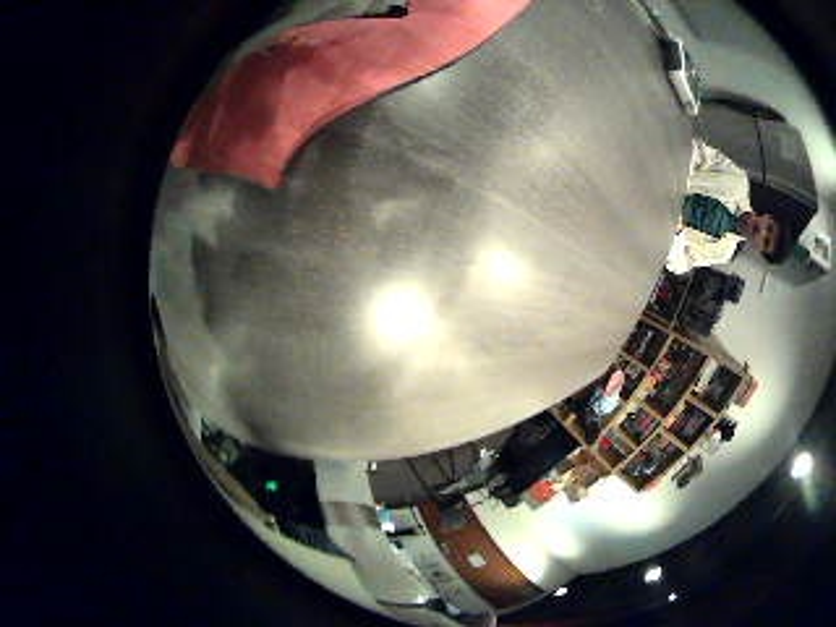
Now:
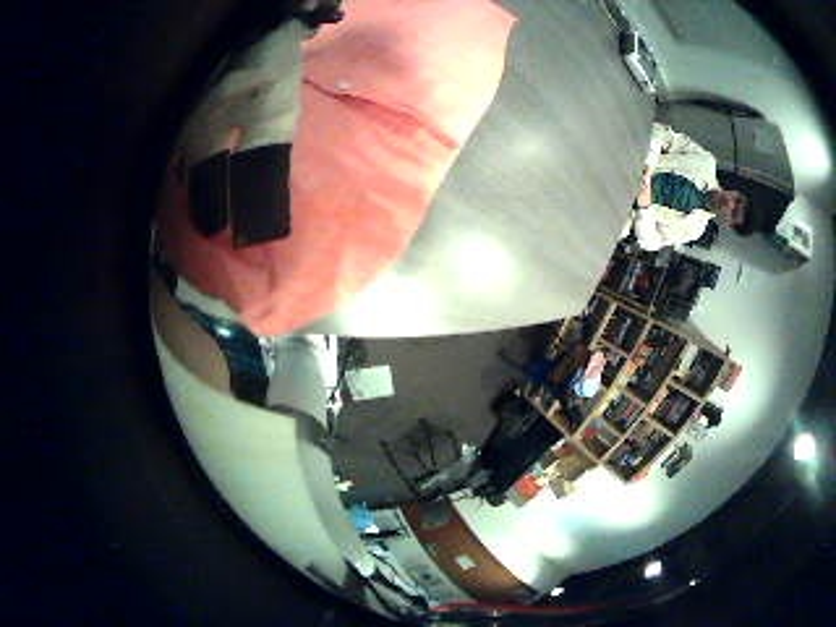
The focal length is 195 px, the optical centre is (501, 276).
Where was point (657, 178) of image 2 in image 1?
[688, 199]
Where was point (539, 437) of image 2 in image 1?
[557, 444]
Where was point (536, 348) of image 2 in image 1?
hidden
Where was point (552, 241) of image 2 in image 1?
[583, 339]
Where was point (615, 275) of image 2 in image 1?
hidden
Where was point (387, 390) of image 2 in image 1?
hidden
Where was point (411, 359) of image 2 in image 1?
hidden
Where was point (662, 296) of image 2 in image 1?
[685, 310]
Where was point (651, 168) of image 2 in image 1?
[684, 189]
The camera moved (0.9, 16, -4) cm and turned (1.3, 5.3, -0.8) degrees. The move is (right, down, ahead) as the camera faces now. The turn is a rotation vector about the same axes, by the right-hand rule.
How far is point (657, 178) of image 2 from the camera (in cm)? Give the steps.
Same point in image 1: (688, 199)
Lens distortion: too large to triangulate
Depth ≈ 70.3 cm
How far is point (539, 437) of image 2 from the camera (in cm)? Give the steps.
Same point in image 1: (557, 444)
Lens distortion: too large to triangulate
Depth ≈ 175.1 cm
